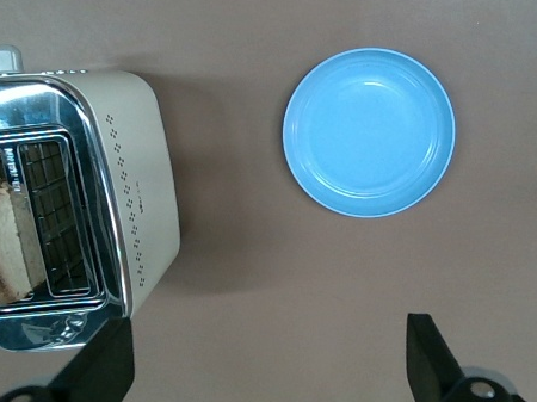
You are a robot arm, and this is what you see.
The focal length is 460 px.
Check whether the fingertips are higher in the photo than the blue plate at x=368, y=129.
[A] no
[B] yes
[A] no
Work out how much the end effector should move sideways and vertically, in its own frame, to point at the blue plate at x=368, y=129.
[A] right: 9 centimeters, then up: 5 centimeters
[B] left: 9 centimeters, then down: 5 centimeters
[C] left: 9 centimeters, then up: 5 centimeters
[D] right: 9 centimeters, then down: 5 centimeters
[A] right: 9 centimeters, then up: 5 centimeters
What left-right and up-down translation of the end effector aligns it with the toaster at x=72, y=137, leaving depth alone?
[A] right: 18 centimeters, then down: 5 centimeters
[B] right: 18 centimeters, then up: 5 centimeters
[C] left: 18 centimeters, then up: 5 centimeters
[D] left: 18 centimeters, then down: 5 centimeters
[C] left: 18 centimeters, then up: 5 centimeters
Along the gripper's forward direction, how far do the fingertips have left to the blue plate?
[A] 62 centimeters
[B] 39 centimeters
[B] 39 centimeters
